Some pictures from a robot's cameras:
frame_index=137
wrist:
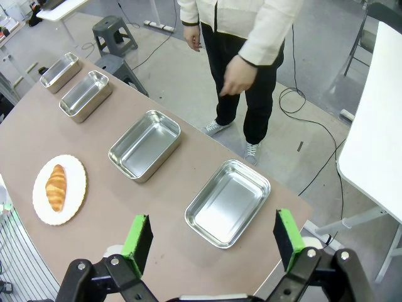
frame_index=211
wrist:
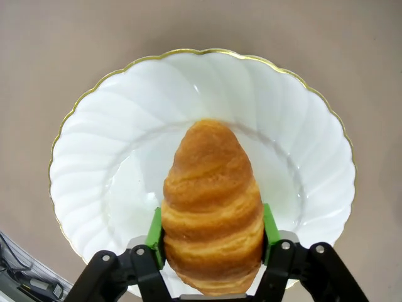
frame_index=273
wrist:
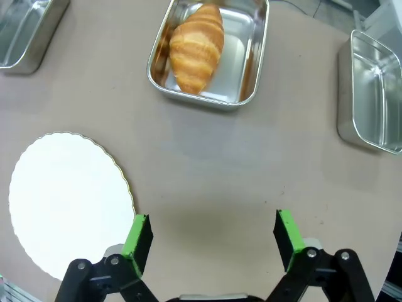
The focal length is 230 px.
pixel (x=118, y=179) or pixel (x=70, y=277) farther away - pixel (x=118, y=179)
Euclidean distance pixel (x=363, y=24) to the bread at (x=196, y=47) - 180 cm
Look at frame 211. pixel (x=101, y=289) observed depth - 8 cm
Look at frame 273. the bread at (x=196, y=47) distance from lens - 25 cm
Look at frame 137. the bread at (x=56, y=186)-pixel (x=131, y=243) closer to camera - pixel (x=131, y=243)
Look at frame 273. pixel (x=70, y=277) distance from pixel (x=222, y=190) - 23 cm
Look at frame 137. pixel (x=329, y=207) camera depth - 133 cm
